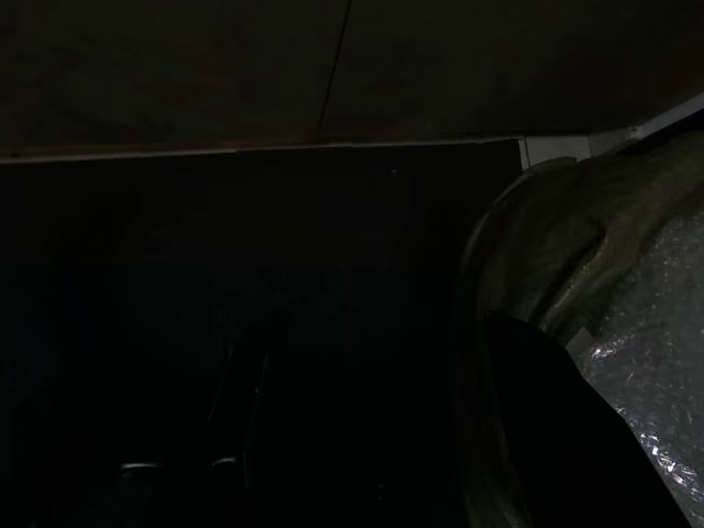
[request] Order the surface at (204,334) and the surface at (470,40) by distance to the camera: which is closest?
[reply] The surface at (470,40).
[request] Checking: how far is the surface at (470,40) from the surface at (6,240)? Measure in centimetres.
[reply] 66.3 cm.
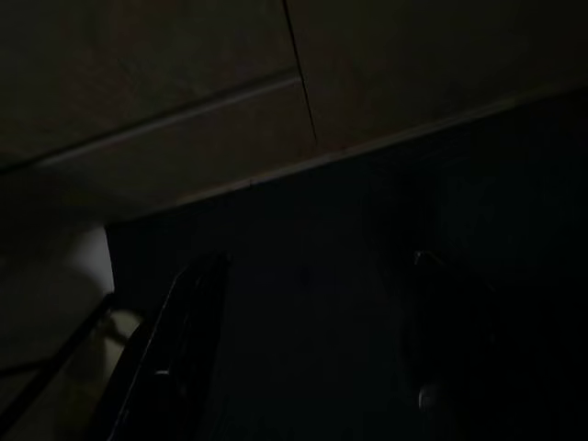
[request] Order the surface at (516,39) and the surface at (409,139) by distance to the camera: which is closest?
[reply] The surface at (516,39).
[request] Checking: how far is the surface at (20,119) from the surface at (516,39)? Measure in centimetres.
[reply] 52.6 cm.
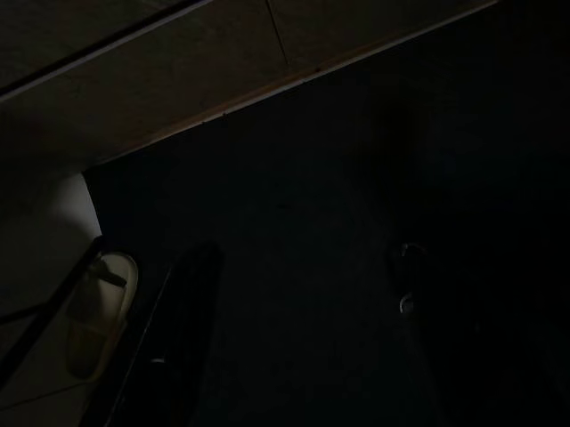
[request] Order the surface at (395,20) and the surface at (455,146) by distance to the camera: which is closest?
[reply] The surface at (395,20).
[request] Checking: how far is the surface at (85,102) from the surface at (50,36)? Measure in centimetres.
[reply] 13.5 cm.
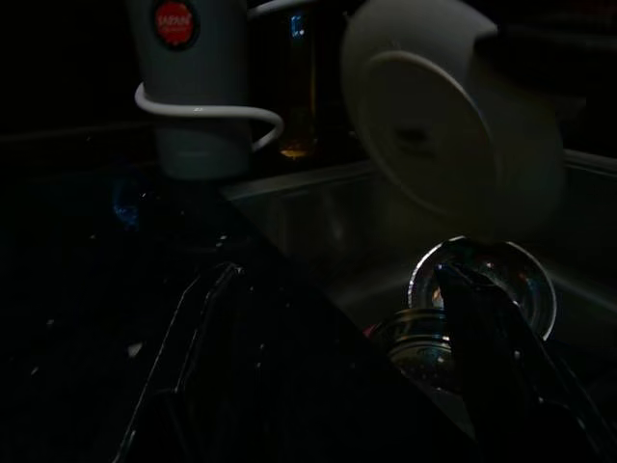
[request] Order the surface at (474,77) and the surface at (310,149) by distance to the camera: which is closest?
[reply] The surface at (474,77).
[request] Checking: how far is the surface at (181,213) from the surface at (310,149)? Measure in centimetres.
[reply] 22.9 cm.
